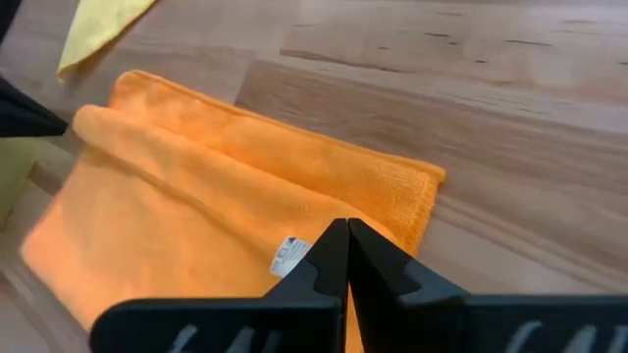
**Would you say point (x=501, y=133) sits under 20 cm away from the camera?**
Yes.

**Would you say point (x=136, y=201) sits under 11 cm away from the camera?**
No.

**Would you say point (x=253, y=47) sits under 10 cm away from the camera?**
No.

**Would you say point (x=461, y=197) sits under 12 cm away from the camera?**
No.

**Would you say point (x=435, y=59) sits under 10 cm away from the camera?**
No.

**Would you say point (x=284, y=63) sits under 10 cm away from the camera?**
No.

